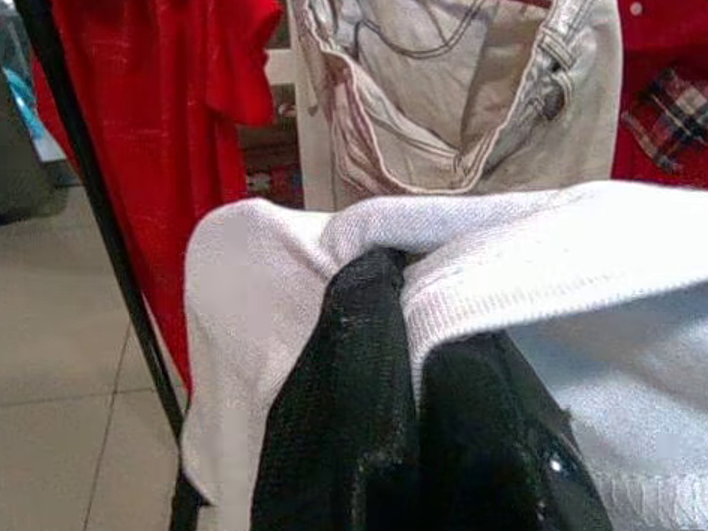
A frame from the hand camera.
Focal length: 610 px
1. Which has more distance from the camera: the surface at 107,524 or the surface at 420,120?
Comparing the surface at 420,120 with the surface at 107,524, the object at greater depth is the surface at 107,524.
2. Distance of the surface at 513,41 from the lens?
The distance from the camera to the surface at 513,41 is 52.6cm.
3. The surface at 365,276 and the surface at 282,230: which is further from the camera?
Between the surface at 365,276 and the surface at 282,230, the one lying at greater depth is the surface at 282,230.
4. How distant is the surface at 381,252 from the surface at 282,230?
The 3D distance between the surface at 282,230 and the surface at 381,252 comes to 2.9cm.
5. does the surface at 381,252 exceed 3.9cm in distance from the camera
Yes or no?
yes
6. Quick one: depth of the surface at 677,468?
From where the picture was taken, the surface at 677,468 is about 8.7cm away.
